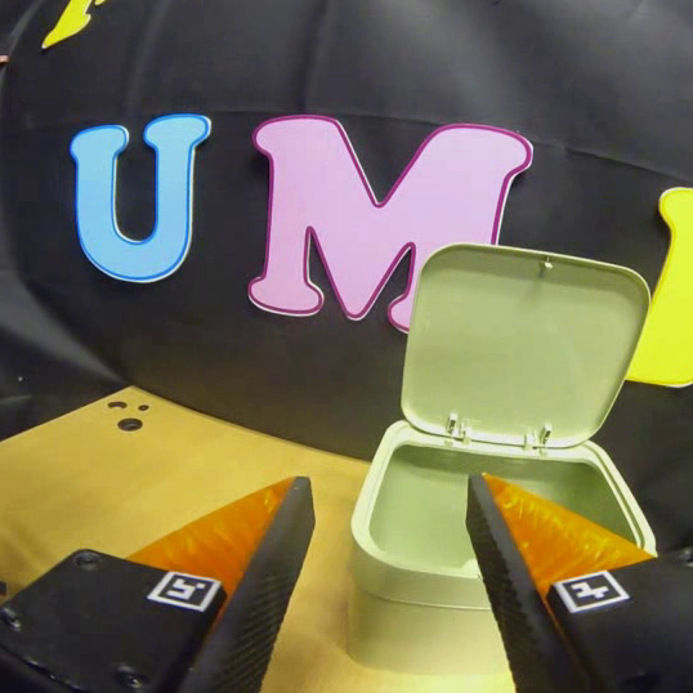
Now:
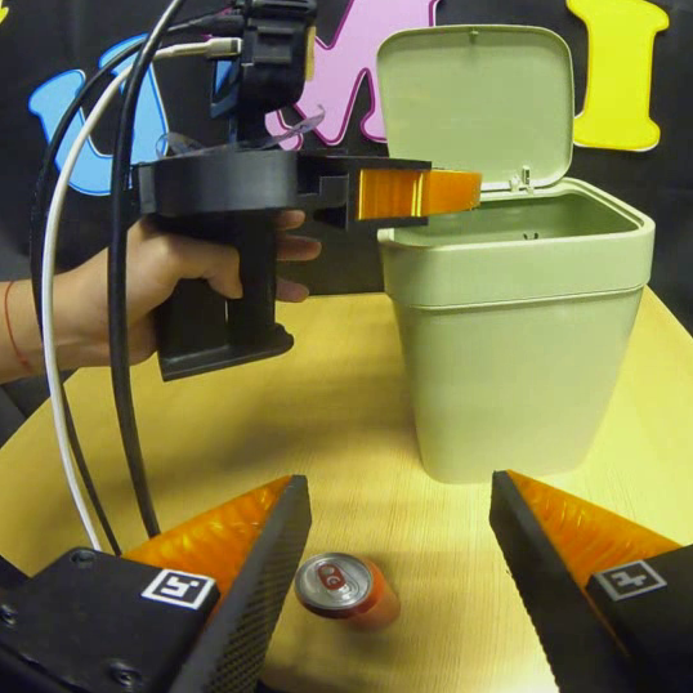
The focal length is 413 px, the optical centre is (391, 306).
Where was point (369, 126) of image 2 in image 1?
[396, 312]
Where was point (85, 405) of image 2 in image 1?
[41, 468]
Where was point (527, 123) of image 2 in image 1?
[569, 379]
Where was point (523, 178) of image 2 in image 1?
[541, 437]
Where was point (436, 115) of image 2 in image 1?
[472, 353]
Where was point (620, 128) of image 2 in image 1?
[664, 361]
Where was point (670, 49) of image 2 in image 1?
out of view
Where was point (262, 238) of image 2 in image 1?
moved
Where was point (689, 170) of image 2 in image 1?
out of view
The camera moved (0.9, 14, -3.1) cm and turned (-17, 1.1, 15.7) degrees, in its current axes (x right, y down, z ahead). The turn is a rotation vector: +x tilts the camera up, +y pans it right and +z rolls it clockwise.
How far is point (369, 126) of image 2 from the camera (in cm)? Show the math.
In image 1: (396, 312)
Lens distortion: too large to triangulate
Depth by eye ≈ 54.1 cm
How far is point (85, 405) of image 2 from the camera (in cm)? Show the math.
In image 1: (41, 468)
Lens distortion: too large to triangulate
Depth by eye ≈ 53.5 cm
